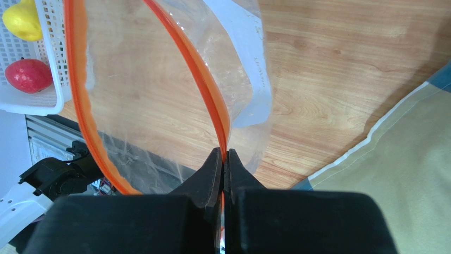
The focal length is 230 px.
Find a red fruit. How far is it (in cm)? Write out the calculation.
Position in the image: (27, 72)
Edges: (22, 59), (35, 92)
Apparent size = sqrt((35 - 22)^2 + (92 - 59)^2) = 35 px
Actual size: about 7.5 cm
Distance = focal length * actual size / apparent size = 230 * 7.5 / 35 = 49.3 cm
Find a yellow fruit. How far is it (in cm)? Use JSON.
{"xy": [21, 19], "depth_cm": 45.6}
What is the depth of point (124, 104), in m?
0.492
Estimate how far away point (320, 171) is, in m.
0.343
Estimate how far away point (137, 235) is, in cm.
3.1
